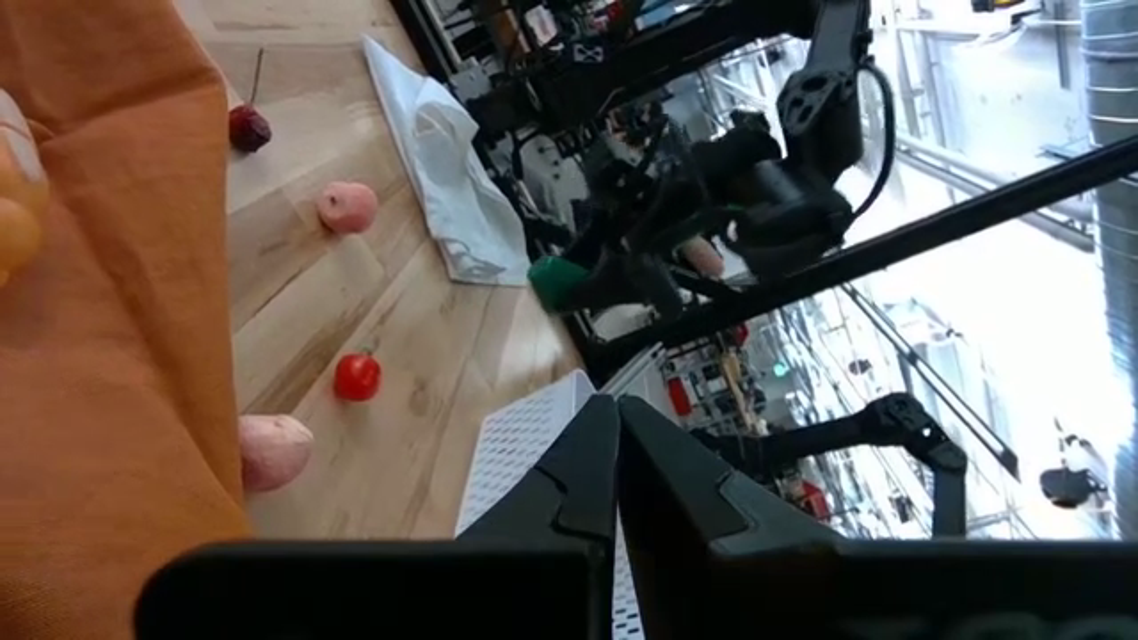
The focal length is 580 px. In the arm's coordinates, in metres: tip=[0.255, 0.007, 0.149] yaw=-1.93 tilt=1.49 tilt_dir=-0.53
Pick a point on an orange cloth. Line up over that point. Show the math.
Orange cloth: pixel (120, 461)
Going straight down, the gripper lands at: (111, 610)
Error right in the picture ≈ -0.023 m
Error up in the picture ≈ 0.030 m
Picture right, in the arm's axes = (cos(yaw), sin(yaw)) = (cos(-1.93), sin(-1.93)) = (-0.352, -0.936)
Picture up, in the arm's axes = (-sin(yaw), cos(yaw)) = (0.936, -0.352)
Move = error right × picture right + error up × picture up = -0.023 × (-0.352, -0.936) + 0.030 × (0.936, -0.352) = (0.036, 0.011) m
Goal = tip + move = (0.255, 0.007) + (0.036, 0.011) = (0.291, 0.018) m
Distance to move = √(0.036² + 0.011²) = 0.038 m
Lined up to begin with (within 0.02 m)? 0.038 ≥ 0.02, so no
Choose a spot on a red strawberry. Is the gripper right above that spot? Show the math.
Red strawberry: pixel (251, 134)
Going straight down, the gripper lands at: (111, 610)
Error right in the picture ≈ -0.081 m, after correcting for the viewing angle (in raw pixels, the point is right of the landing spot)
Error up in the picture ≈ 0.214 m
Picture right, in the arm's axes = (cos(yaw), sin(yaw)) = (cos(-1.93), sin(-1.93)) = (-0.352, -0.936)
Picture up, in the arm's axes = (-sin(yaw), cos(yaw)) = (0.936, -0.352)
Move = error right × picture right + error up × picture up = -0.081 × (-0.352, -0.936) + 0.214 × (0.936, -0.352) = (0.229, 0.000) m
Goal = tip + move = (0.255, 0.007) + (0.229, 0.000) = (0.484, 0.007) m
Distance to move = √(0.229² + 0.000²) = 0.229 m
Lined up (within 0.02 m)? 0.229 ≥ 0.02, so no
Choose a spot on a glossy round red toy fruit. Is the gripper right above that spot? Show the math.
Glossy round red toy fruit: pixel (358, 367)
Going straight down, the gripper lands at: (111, 610)
Error right in the picture ≈ 0.038 m
Error up in the picture ≈ 0.164 m
Picture right, in the arm's axes = (cos(yaw), sin(yaw)) = (cos(-1.93), sin(-1.93)) = (-0.352, -0.936)
Picture up, in the arm's axes = (-sin(yaw), cos(yaw)) = (0.936, -0.352)
Move = error right × picture right + error up × picture up = 0.038 × (-0.352, -0.936) + 0.164 × (0.936, -0.352) = (0.140, -0.093) m
Goal = tip + move = (0.255, 0.007) + (0.140, -0.093) = (0.395, -0.086) m
Distance to move = √(0.140² + (-0.093)²) = 0.168 m
Lined up (within 0.02 m)? 0.168 ≥ 0.02, so no
